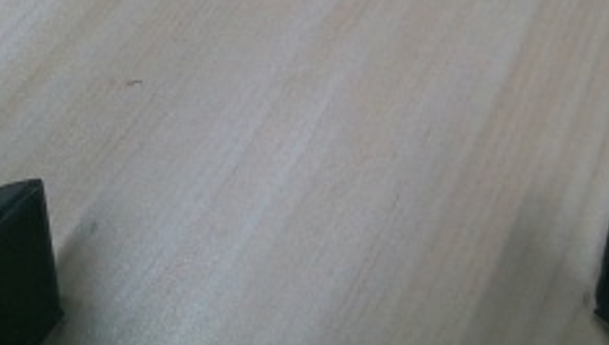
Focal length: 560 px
Report the depth value at the point at x=561, y=299. I need it in cm. Just the number. Answer: 10.4
Quick one: depth of the point at x=141, y=263, in cm? Just the number. Answer: 10.1
How far does the point at x=281, y=167 lie from the point of view of this shot, in cm? Just the number. Answer: 11.2
In this picture, how far from the camera is the point at x=405, y=180, in cm? Just the number. Answer: 11.2
Where along the depth axis is the point at x=545, y=276, counting from the camera, in cm? Just the number. Answer: 10.6
Checking: how far is the point at x=343, y=263 from my camera right now, in cm? Just the number. Answer: 10.4
